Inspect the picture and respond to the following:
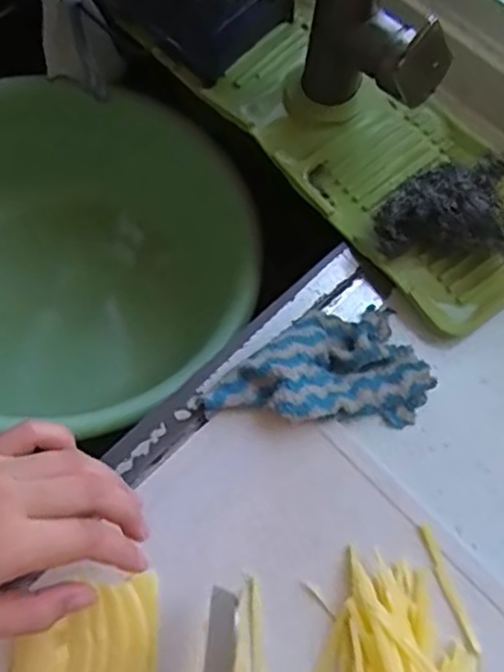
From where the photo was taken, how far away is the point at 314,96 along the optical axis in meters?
0.503

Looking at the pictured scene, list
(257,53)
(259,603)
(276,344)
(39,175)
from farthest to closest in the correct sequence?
(39,175), (257,53), (276,344), (259,603)

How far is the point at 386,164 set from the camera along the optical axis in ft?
1.630

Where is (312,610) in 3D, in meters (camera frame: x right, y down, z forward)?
(0.034, 0.153, 0.406)

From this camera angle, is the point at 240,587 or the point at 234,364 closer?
the point at 240,587

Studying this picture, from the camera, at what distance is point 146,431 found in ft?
1.438

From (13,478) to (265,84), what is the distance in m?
0.347

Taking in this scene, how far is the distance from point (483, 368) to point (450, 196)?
0.114 meters

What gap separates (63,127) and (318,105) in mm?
264

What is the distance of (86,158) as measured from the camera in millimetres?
662

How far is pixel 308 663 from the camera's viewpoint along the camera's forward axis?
1.301 ft

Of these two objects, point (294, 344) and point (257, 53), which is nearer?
point (294, 344)

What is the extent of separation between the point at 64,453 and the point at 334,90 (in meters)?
0.313

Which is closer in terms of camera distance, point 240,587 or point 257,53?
point 240,587

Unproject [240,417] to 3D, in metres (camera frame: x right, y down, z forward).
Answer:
(-0.007, 0.050, 0.440)

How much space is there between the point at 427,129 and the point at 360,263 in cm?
11.2

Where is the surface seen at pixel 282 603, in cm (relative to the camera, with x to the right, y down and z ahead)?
(1.7, 14.9, 40.7)

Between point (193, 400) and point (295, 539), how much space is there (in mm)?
102

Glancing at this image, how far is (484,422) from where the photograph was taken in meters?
0.456

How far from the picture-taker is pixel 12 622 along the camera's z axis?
33.4cm

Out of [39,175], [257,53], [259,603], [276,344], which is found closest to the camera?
[259,603]

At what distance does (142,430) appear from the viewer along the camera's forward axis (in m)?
0.440

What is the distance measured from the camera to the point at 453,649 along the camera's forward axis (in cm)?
40.0
